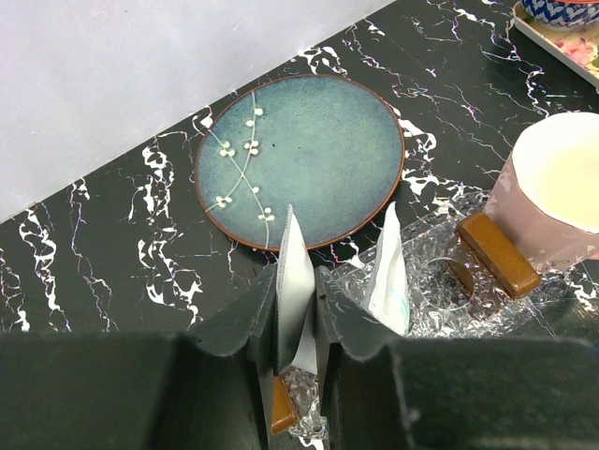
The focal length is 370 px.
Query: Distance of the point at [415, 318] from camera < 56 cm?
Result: Yes.
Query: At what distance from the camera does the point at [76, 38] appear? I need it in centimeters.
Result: 32.7
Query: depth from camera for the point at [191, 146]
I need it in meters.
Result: 0.430
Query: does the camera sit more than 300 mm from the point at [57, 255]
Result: Yes.
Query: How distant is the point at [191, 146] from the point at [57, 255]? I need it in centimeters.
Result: 19.0
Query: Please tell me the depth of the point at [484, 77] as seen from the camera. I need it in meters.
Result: 0.398
